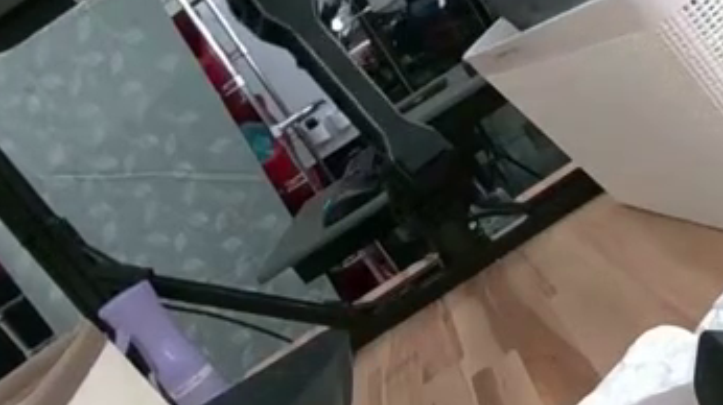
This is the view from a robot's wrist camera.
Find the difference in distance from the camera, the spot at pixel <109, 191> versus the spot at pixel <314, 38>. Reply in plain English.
2.06 meters more distance.
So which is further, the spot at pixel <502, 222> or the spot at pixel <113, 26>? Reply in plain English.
The spot at pixel <113, 26> is deeper.
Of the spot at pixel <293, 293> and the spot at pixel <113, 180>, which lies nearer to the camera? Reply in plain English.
The spot at pixel <293, 293>, it seems.
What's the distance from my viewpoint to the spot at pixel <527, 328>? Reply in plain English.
Depth: 0.57 meters.
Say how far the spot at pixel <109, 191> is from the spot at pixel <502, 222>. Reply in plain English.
roughly 2.29 meters
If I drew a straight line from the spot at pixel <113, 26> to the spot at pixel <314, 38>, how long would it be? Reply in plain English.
My estimate is 2.19 meters.
